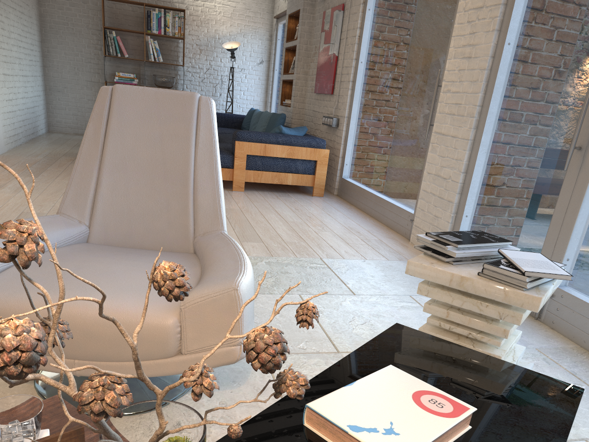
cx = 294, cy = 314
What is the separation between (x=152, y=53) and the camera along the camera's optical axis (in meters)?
8.60

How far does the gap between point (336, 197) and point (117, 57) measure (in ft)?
17.8

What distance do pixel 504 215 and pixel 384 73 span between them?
8.12 ft

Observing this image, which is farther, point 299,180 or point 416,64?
point 299,180

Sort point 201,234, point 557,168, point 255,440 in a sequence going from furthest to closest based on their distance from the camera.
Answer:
point 557,168 > point 201,234 > point 255,440

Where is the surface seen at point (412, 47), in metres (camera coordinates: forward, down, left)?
(4.44, -2.36, -1.05)

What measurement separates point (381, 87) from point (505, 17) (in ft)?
6.44

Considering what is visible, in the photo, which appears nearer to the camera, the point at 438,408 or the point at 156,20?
the point at 438,408

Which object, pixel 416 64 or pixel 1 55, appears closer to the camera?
pixel 416 64

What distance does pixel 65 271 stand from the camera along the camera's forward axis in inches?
63.4

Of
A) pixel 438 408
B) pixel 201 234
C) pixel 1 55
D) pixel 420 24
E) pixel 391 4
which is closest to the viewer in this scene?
pixel 438 408

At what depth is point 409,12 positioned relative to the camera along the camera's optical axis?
14.7 feet

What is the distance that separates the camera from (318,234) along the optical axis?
4204 mm

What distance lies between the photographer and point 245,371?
2009 mm

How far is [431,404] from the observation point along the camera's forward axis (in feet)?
3.86

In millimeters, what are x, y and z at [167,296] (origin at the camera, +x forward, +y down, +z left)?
(424, -15, 108)

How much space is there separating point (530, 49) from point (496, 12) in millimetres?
378

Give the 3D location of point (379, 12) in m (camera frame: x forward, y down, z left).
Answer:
(5.08, -3.05, -0.86)

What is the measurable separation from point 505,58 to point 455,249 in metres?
2.03

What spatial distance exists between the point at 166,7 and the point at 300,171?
4950mm

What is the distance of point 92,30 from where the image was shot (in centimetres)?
854

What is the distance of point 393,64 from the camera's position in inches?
189

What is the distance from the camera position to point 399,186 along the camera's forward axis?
468cm
